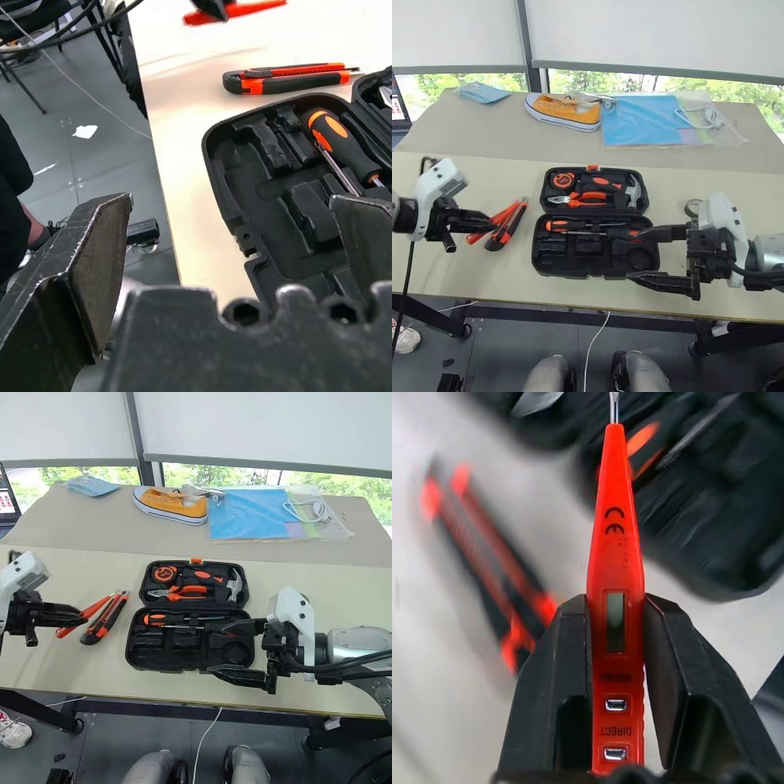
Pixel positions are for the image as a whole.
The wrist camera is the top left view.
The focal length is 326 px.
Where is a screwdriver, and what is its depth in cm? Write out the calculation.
Pixel: (345, 148)
Edges: (335, 158), (356, 140)
Apparent size = √((356 − 335)² + (158 − 140)²) = 28 px
Physical size ≈ 2.1 cm
Depth = focal length × physical size ÷ apparent size = 326 × 2.1 ÷ 28 = 24.4 cm
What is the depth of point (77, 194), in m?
1.302
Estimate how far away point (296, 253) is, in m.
0.227
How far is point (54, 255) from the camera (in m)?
0.062
